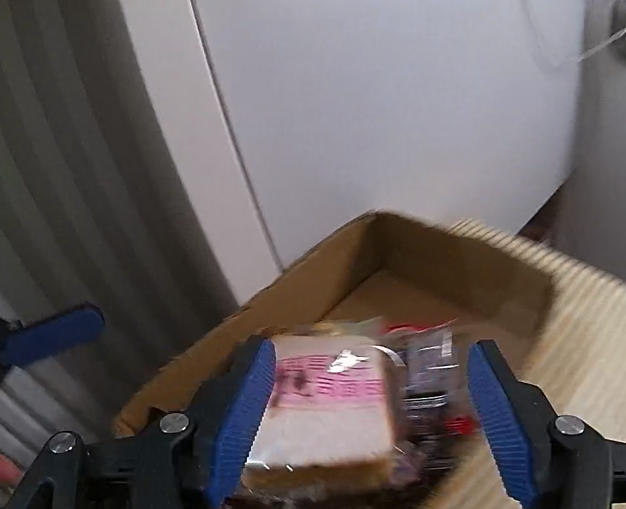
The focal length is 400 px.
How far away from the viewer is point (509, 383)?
0.085 metres

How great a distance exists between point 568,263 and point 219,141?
29.4 centimetres

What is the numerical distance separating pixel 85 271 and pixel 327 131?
9.71 inches

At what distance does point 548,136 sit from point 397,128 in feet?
1.124

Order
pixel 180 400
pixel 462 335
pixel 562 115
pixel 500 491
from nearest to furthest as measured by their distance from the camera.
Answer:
pixel 500 491, pixel 180 400, pixel 462 335, pixel 562 115

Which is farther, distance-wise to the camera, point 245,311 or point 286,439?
point 245,311

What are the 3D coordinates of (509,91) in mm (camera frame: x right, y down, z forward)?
(218, -185, 387)

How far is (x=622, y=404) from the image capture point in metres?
0.189

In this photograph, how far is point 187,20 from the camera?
0.561 ft

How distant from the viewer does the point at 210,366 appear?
0.851ft

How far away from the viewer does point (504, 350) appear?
0.247 meters

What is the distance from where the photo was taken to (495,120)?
39.2 centimetres

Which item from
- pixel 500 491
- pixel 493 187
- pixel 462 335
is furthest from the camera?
pixel 493 187

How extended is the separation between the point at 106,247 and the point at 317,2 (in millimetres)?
264

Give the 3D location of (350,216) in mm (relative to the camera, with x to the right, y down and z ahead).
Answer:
(29, -30, 311)

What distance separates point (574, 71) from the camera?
1.575ft

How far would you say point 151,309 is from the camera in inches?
14.95

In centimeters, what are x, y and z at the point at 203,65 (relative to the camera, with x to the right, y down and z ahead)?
(-6.0, -9.7, 18.8)

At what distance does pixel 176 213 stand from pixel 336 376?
0.531 ft

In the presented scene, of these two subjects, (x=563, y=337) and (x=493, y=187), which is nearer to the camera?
(x=563, y=337)

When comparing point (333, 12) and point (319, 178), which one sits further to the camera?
point (319, 178)

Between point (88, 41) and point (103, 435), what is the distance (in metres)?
0.412

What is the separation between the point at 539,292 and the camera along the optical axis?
228 mm
